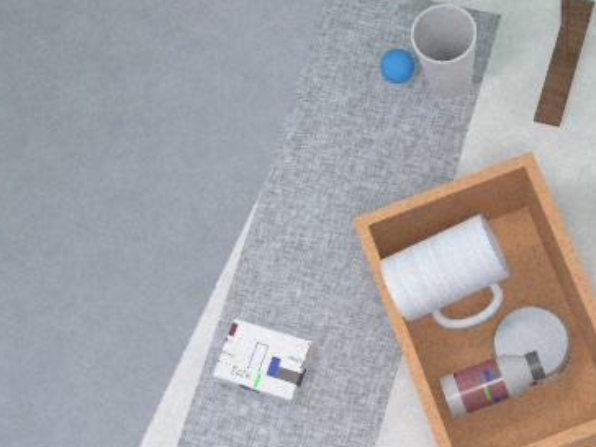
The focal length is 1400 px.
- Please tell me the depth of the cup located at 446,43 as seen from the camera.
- approx. 1.60 metres
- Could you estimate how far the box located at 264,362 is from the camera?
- approx. 1.51 metres
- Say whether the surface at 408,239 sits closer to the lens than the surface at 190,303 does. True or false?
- true
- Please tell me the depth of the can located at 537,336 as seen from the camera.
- approx. 1.46 metres
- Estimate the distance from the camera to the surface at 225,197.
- approx. 2.51 metres
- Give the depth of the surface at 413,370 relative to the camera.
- approx. 1.39 metres
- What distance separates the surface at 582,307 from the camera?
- approx. 1.40 metres
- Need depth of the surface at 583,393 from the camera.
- approx. 1.47 metres
